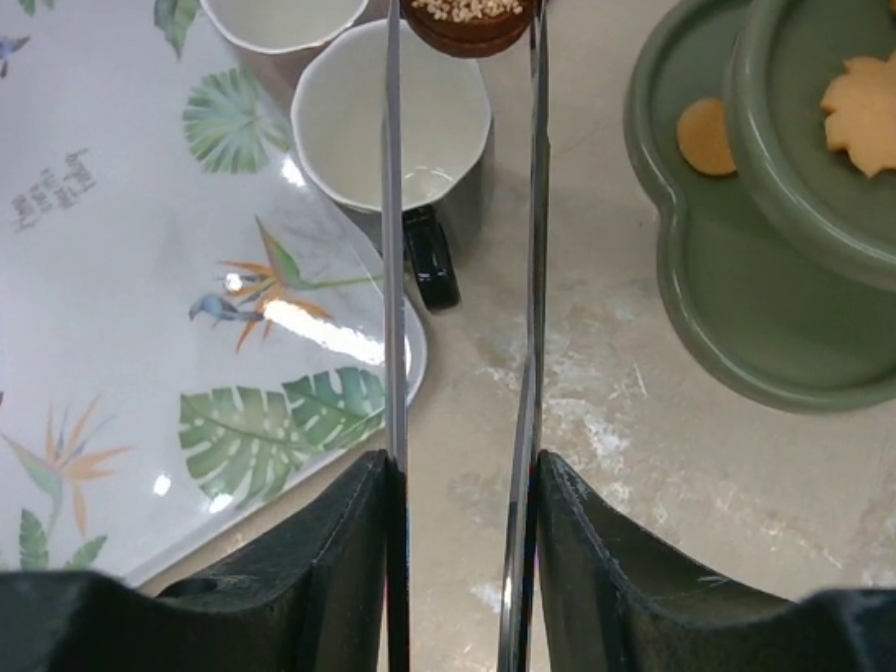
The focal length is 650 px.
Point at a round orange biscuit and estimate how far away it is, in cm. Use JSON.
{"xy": [703, 141], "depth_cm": 35.1}
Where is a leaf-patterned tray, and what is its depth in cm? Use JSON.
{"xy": [159, 323], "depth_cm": 37.1}
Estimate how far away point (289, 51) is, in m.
0.267
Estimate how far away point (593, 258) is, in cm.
36.0
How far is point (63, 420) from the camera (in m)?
0.371
